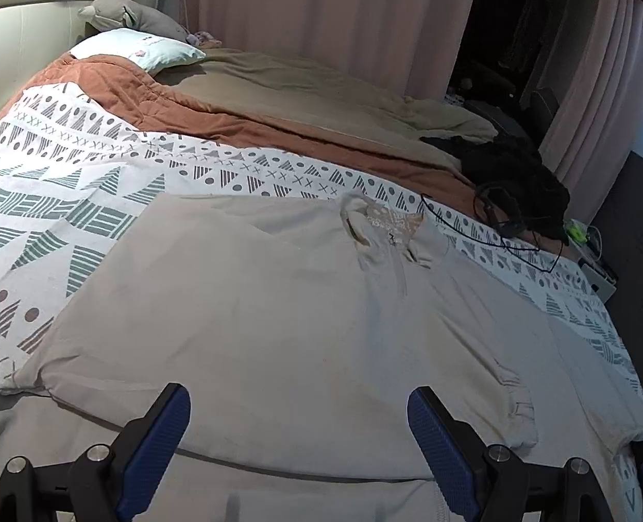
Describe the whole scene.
A large beige garment is spread out on a bed with patterned white, rust and olive-beige bedding. Pillows sit at the upper left, a dark bundle of fabric lies at the right, and pinkish curtains hang behind the bed. Two black gripper fingers with blue pads reach in from the bottom.
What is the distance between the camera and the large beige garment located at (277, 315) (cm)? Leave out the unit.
27.3
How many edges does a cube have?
Twelve edges
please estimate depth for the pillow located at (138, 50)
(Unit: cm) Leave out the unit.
57.0
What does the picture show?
It shows a gripper's two fingers in front of a beige garment laid out on a bed.
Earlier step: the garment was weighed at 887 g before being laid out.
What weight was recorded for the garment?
887 g
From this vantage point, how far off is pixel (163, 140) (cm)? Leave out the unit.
50.7
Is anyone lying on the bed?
No, nobody is.
